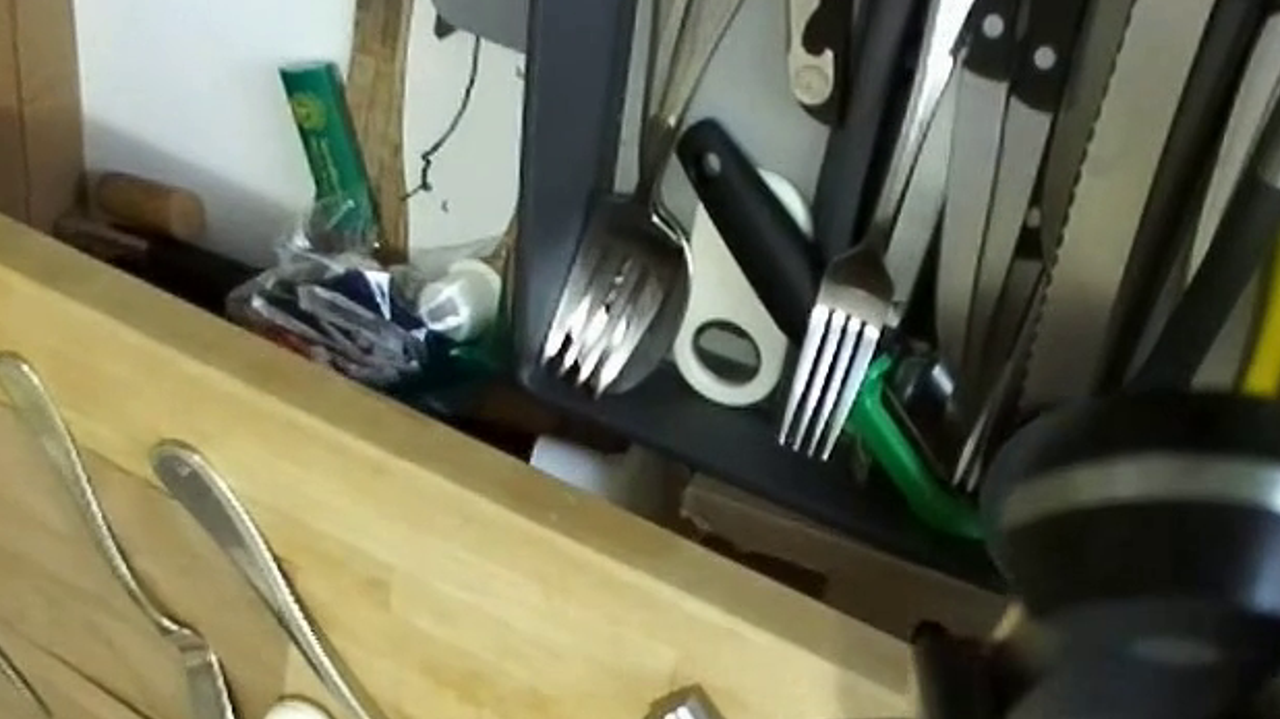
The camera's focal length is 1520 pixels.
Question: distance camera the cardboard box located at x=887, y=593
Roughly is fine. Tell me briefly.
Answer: About 62cm.

